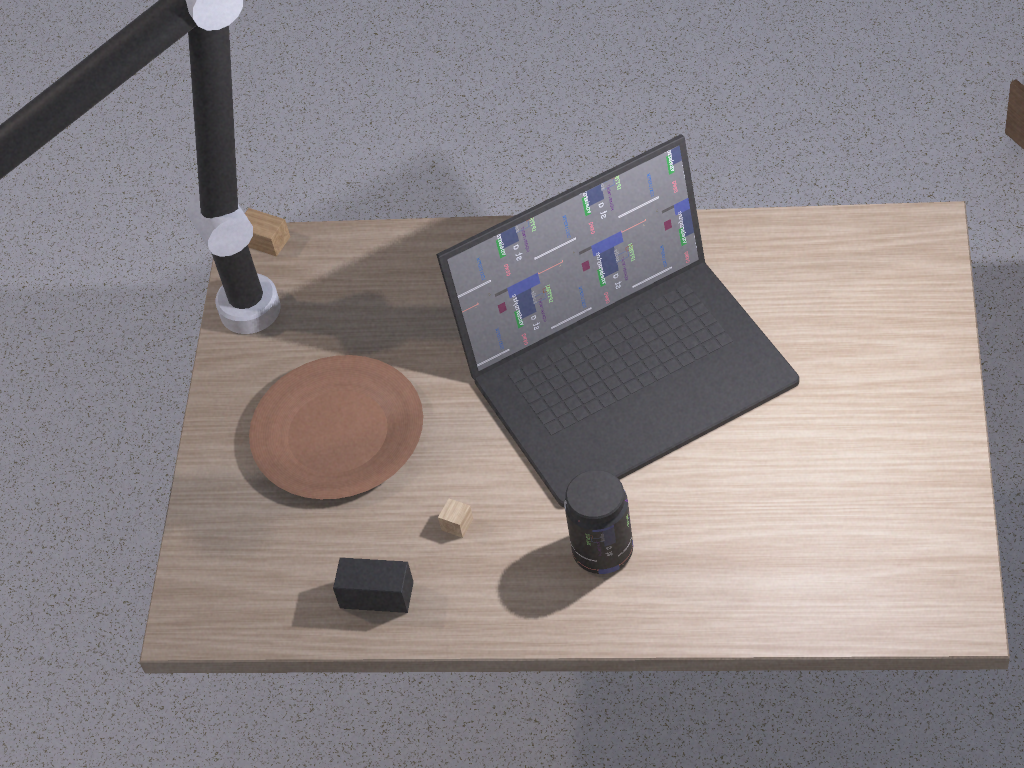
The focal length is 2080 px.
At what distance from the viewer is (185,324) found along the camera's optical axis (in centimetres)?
363.7

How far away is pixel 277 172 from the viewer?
382.9 centimetres

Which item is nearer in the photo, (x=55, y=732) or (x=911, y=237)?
(x=911, y=237)

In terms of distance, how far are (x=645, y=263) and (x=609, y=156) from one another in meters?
1.14

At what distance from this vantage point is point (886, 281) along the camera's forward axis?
8.726 ft

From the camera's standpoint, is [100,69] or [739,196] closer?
[100,69]

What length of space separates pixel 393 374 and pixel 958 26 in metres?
1.69

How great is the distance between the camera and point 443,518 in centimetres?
248.5

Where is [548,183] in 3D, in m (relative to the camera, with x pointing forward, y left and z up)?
(3.739, -0.065, 0.360)

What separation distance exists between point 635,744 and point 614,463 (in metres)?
0.69

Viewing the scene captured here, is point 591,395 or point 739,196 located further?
point 739,196

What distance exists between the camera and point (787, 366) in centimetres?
258.3

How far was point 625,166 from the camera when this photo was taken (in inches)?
99.78

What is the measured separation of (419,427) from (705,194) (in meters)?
1.25

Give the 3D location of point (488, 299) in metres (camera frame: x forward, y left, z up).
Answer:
(2.557, 0.029, 0.104)

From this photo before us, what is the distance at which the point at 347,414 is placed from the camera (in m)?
2.62

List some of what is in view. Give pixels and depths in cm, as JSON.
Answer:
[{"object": "jar", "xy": [598, 522], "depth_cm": 235.8}, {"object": "plate", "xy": [336, 427], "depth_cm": 261.4}]

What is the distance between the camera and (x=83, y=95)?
2.33 m
